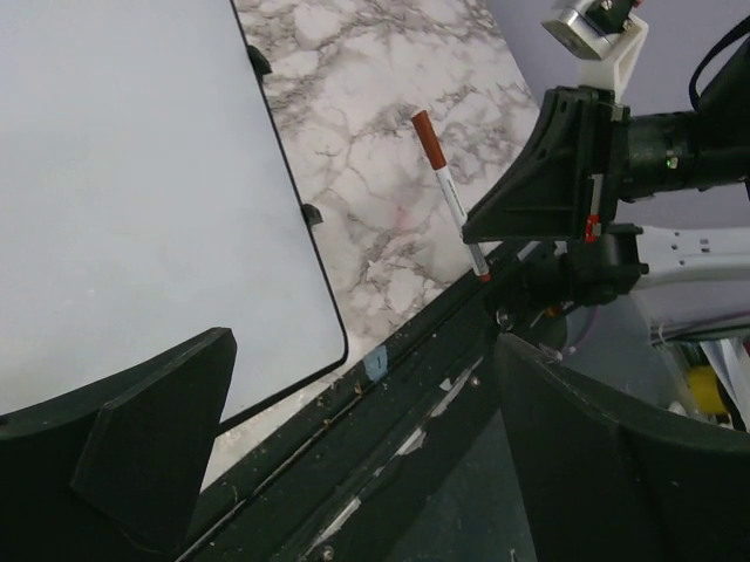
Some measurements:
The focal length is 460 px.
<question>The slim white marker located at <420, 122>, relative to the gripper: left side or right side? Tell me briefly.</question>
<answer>From what I can see, right.</answer>
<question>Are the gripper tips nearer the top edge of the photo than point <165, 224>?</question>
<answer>No.</answer>
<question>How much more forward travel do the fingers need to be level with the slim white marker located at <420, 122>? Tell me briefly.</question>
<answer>20.5 cm in the pointing direction.</answer>
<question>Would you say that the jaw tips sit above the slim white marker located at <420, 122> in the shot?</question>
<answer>No.</answer>
